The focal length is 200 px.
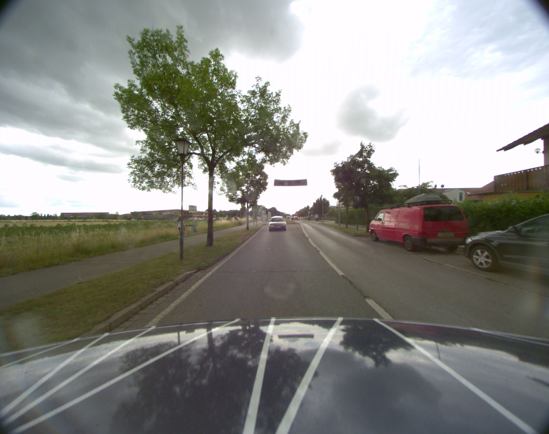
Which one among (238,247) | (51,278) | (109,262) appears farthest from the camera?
(238,247)

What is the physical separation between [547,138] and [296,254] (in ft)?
48.7

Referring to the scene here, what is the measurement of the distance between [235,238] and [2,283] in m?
10.2

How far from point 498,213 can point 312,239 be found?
922 centimetres

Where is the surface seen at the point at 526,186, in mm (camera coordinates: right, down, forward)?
(14690, -1771, 11664)

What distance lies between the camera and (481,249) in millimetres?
5293

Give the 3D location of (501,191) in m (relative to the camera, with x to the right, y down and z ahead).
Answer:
(14.79, -1.68, 13.03)

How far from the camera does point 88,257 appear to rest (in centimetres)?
833

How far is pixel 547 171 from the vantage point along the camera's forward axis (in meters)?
10.7

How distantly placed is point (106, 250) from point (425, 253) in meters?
14.6

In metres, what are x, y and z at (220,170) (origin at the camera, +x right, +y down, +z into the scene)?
(-3.12, -2.69, 11.65)

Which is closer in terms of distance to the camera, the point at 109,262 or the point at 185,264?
the point at 185,264

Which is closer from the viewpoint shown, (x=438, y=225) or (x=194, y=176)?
(x=438, y=225)

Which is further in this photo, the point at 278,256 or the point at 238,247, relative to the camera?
the point at 238,247

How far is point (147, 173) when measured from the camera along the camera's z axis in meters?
9.73

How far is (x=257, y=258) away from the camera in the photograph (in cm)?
773

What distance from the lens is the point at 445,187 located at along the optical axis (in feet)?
199

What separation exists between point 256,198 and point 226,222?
11655mm

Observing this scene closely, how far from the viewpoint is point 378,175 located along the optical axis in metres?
12.9

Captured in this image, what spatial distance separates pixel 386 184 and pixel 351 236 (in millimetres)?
4571

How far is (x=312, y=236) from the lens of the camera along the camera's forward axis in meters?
15.5

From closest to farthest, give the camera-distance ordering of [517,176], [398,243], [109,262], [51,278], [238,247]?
1. [51,278]
2. [109,262]
3. [398,243]
4. [238,247]
5. [517,176]

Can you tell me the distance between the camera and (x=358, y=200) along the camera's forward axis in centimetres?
1519
